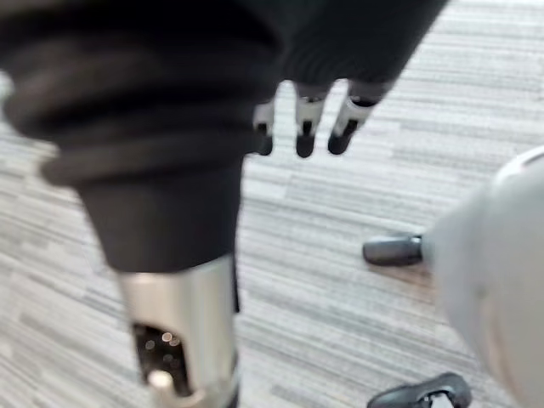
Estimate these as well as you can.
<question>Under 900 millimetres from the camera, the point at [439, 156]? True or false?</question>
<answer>True.</answer>
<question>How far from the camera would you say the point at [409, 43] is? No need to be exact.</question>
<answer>78 millimetres.</answer>
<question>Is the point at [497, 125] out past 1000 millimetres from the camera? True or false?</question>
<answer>False.</answer>
